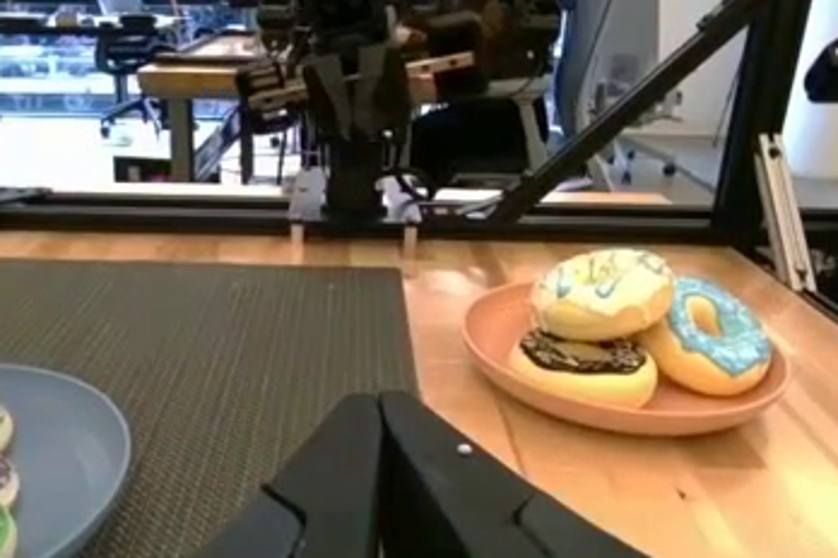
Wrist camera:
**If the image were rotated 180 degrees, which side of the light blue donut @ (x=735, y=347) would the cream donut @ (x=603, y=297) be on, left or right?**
right

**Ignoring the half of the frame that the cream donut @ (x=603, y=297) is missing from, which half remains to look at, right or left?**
right

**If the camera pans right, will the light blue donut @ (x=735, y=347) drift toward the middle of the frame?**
yes

